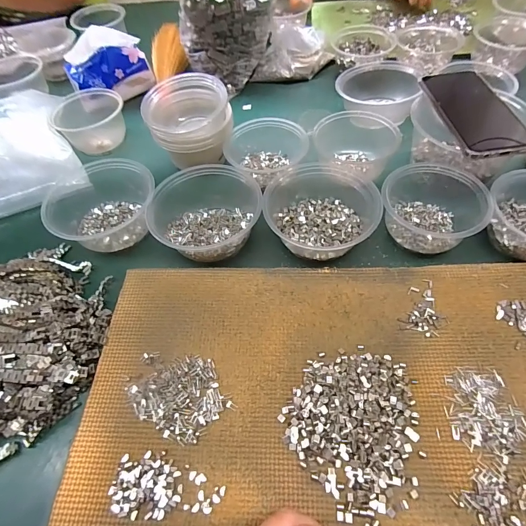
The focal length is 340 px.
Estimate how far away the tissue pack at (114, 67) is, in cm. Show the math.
Edges: (64, 68), (150, 68)
Real size ~ 15.8 cm
Size in the image = 150 - 64 = 86 px
Depth = focal length * real size / size in the image = 340 * 15.8 / 86 = 62.5 cm
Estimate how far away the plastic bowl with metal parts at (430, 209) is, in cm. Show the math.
Edges: (384, 209), (492, 209)
Real size ~ 13.1 cm
Size in the image = 492 - 384 = 108 px
Depth = focal length * real size / size in the image = 340 * 13.1 / 108 = 41.2 cm
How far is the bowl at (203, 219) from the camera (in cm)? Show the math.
Edges: (145, 213), (260, 213)
Real size ~ 14.4 cm
Size in the image = 260 - 145 = 115 px
Depth = focal length * real size / size in the image = 340 * 14.4 / 115 = 42.6 cm
